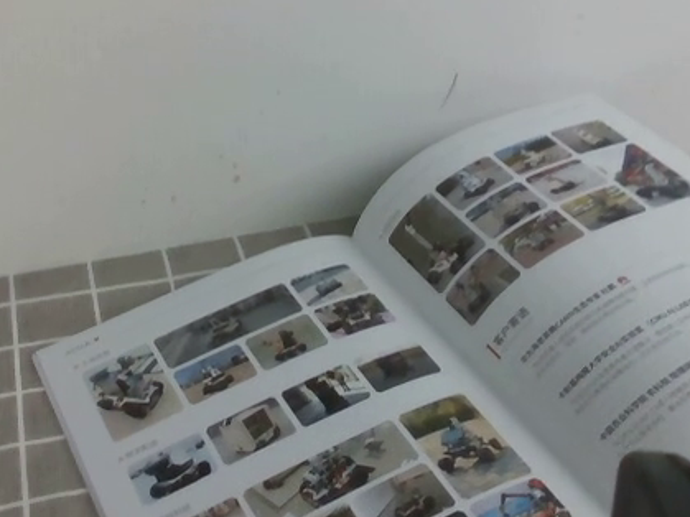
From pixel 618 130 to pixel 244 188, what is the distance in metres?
0.25

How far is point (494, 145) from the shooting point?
0.65 m

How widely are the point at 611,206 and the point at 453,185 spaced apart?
3.83 inches

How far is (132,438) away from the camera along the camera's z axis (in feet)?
1.73

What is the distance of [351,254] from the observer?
2.114 feet

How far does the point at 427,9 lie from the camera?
60.2cm

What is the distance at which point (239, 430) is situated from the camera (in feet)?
1.72

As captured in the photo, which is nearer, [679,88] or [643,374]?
[643,374]

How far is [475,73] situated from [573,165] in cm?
8.7

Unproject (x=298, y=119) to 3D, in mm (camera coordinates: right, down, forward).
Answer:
(-29, -88, 630)

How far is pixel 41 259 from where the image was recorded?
64.2 centimetres

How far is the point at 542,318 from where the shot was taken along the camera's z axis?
1.813 ft

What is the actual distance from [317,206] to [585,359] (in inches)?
9.15

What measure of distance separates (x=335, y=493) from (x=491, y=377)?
0.12 m

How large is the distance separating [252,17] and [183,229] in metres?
0.16

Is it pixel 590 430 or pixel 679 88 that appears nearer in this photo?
pixel 590 430

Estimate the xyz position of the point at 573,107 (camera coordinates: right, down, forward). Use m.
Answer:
(0.153, -0.101, 0.678)

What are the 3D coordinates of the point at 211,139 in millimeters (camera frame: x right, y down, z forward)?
(-83, -75, 618)

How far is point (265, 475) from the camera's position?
0.50m

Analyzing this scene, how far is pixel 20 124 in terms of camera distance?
22.27 inches
